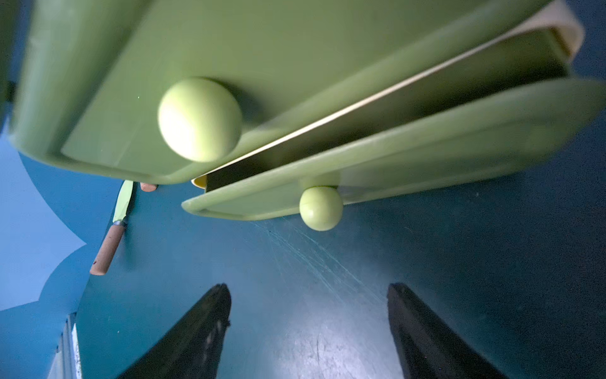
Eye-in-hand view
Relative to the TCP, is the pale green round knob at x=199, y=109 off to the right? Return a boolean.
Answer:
False
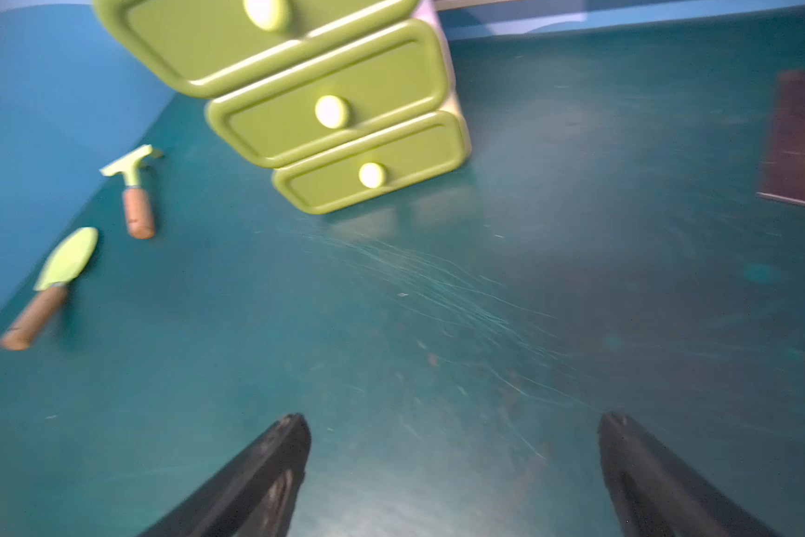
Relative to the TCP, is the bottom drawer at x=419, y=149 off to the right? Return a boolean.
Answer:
False
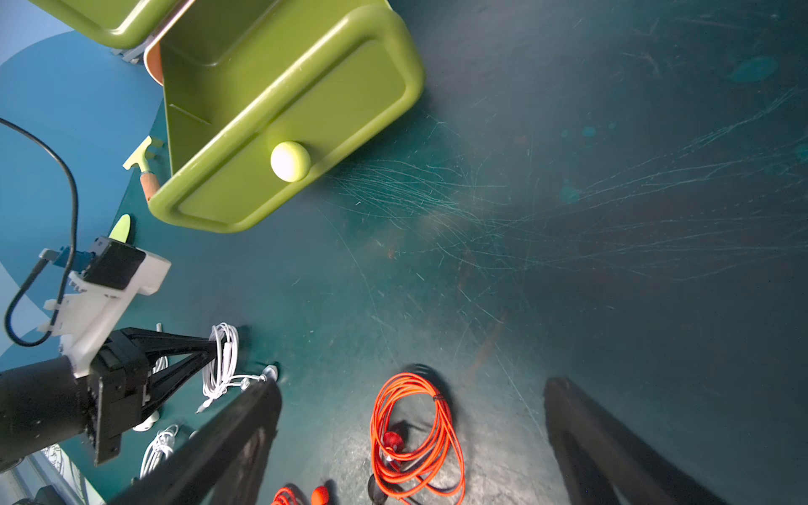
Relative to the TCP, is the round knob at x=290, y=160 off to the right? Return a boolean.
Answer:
False
